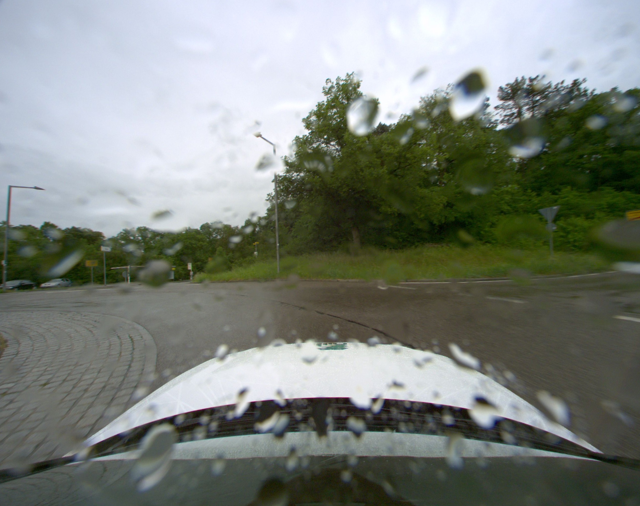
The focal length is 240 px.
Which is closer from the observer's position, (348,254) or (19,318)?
(19,318)

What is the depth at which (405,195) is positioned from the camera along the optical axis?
16.3m

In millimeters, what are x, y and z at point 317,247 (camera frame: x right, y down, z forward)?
(-717, -424, 23140)

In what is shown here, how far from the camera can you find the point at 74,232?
5590 cm

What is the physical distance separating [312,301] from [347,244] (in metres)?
15.8

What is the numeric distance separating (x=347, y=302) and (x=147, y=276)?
49468mm

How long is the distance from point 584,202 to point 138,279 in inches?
2369

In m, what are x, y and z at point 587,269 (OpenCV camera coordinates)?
(11.37, 0.75, 10.34)

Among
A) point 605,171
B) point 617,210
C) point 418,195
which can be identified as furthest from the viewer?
point 605,171

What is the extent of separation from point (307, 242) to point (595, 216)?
77.3 feet

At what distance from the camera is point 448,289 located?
7.91 metres

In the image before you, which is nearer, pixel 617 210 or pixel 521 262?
pixel 521 262

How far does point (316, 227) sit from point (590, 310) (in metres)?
22.3

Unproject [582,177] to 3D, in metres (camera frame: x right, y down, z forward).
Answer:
(27.22, -7.73, 25.30)

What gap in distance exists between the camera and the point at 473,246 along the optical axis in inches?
652

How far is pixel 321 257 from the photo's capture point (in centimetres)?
1618

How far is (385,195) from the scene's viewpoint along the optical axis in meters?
14.9

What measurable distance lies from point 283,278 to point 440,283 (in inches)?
317

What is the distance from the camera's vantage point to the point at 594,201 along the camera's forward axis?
18999 mm

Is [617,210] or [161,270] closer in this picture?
[617,210]

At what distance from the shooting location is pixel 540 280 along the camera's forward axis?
8837 mm

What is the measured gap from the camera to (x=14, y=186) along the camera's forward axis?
61.7 feet

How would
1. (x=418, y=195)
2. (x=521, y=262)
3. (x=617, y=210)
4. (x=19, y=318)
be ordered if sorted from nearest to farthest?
1. (x=19, y=318)
2. (x=521, y=262)
3. (x=418, y=195)
4. (x=617, y=210)
